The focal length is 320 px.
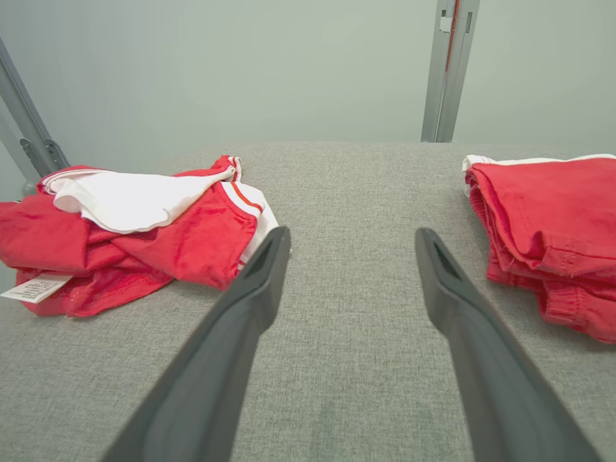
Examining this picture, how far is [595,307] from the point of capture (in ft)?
0.484

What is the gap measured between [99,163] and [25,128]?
195 millimetres

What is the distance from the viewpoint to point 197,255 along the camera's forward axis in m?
0.216

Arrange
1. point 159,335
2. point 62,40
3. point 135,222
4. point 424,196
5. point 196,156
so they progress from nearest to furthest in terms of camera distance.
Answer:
1. point 159,335
2. point 135,222
3. point 424,196
4. point 196,156
5. point 62,40

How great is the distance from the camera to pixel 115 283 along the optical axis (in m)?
0.238

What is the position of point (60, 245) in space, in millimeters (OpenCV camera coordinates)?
(-167, 10, 226)

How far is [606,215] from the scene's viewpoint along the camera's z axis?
180 mm

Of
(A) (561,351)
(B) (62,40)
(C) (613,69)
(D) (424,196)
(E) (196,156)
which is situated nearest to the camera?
(A) (561,351)

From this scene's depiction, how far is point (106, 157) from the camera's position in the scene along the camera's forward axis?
898 millimetres

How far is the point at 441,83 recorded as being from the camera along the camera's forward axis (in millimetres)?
616

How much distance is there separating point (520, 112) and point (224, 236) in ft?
2.282

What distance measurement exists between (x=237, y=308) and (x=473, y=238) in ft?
0.712

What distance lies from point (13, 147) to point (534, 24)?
101.2cm

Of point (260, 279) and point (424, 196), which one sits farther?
point (424, 196)

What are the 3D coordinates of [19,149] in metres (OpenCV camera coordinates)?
(-0.557, -0.159, 0.635)

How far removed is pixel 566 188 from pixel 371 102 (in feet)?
1.761

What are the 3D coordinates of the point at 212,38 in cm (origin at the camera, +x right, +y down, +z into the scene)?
(-19.9, -40.1, 65.3)

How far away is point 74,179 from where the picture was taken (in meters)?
0.274

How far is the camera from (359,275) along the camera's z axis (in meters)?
0.220

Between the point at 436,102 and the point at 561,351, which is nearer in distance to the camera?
the point at 561,351

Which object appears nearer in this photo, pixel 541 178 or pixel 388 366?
pixel 388 366

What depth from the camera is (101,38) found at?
69.7 cm

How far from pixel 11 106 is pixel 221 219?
3.157 feet
